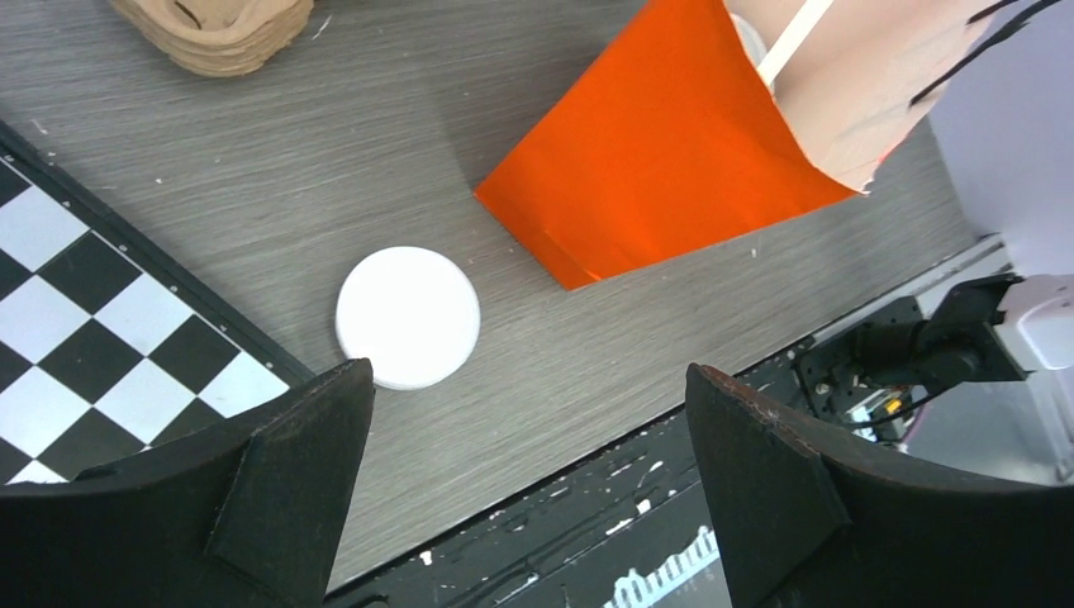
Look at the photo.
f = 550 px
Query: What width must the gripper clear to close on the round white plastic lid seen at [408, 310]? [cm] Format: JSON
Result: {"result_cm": 9.1}
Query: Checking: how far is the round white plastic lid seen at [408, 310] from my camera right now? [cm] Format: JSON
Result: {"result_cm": 35.5}
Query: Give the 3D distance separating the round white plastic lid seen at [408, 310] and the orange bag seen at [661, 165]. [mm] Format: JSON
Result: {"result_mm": 182}
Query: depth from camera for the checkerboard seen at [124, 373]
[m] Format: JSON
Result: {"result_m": 0.309}
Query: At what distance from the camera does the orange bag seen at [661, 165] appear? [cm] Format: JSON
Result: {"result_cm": 27.2}
